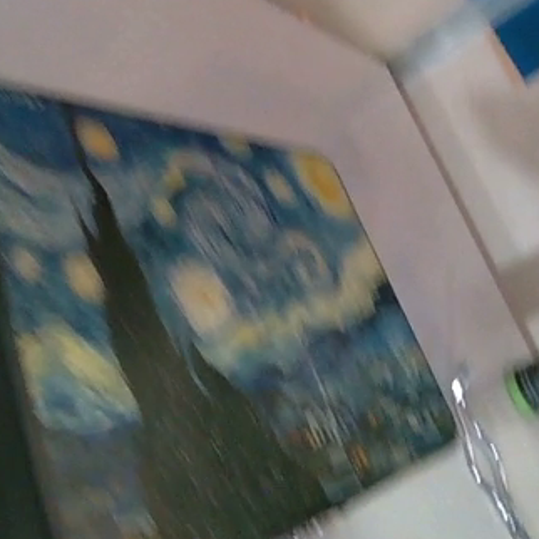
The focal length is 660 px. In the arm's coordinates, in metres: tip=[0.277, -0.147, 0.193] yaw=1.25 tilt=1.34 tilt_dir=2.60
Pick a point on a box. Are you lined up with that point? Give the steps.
Box: pixel (183, 354)
Spot straight below the gripper: left of the image
Offset right in the image: about 0.060 m
Offset up in the image: about 0.086 m
Image right, in the arm's axes = (cos(yaw), sin(yaw)) = (cos(1.25), sin(1.25)) = (0.315, 0.949)
Image up, in the arm's axes = (-sin(yaw), cos(yaw)) = (-0.949, 0.315)
Move = offset right * image right + offset up * image up = 0.060 * (0.315, 0.949) + 0.086 * (-0.949, 0.315) = (-0.063, 0.084) m
New position = tip + move = (0.277, -0.147) + (-0.063, 0.084) = (0.214, -0.063) m
Length of the move = sqrt((-0.063)^2 + 0.084^2) = 0.105 m
Lined up (within 0.02 m)? 0.105 >= 0.02, so no
